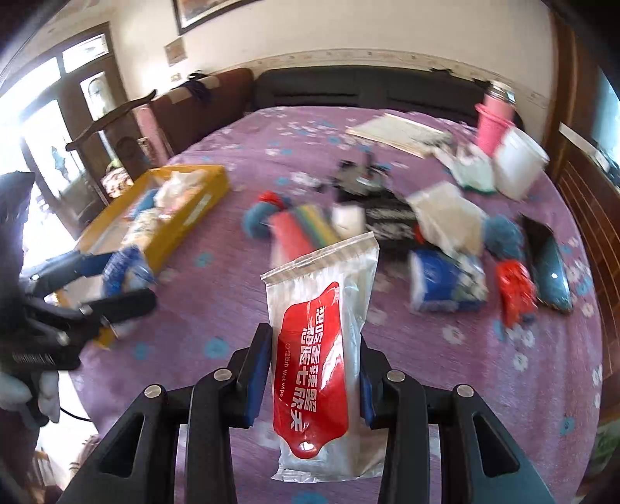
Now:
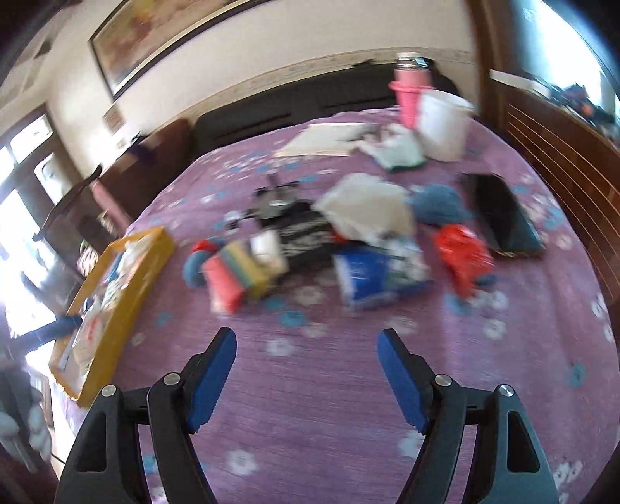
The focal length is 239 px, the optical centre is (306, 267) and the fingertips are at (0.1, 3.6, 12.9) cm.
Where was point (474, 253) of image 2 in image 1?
[526, 292]
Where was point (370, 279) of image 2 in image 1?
[441, 285]
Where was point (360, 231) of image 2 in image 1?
[441, 237]
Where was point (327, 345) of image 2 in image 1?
[385, 334]
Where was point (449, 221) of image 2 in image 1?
[507, 255]
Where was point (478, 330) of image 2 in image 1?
[509, 359]
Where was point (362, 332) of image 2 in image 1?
[418, 331]
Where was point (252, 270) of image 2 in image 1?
[330, 239]
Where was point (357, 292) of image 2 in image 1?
[427, 293]
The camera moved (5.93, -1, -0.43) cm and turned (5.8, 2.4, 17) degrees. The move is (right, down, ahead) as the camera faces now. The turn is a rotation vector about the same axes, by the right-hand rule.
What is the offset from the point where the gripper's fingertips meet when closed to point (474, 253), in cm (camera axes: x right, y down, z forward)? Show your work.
In image 1: (526, 292)
Lens distortion: too large to triangulate
Depth ≈ 16.3 cm
Right of the camera ≈ 14.1 cm
Down from the camera ≈ -1.2 cm
Offset = (right, down, depth) − fingertips = (14.1, -1.2, 16.3) − (0.1, 3.6, 12.9) = (14.0, -4.8, 3.4) cm
If I closed now, would that point be between the fingertips? no
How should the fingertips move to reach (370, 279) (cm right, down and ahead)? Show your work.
In image 1: (441, 285)
Lens distortion: too large to triangulate
Depth ≈ 19.1 cm
Right of the camera ≈ 5.3 cm
Down from the camera ≈ 1.0 cm
Offset = (right, down, depth) − fingertips = (5.3, 1.0, 19.1) − (0.1, 3.6, 12.9) = (5.2, -2.6, 6.2) cm
If I closed now, would that point be between the fingertips? no
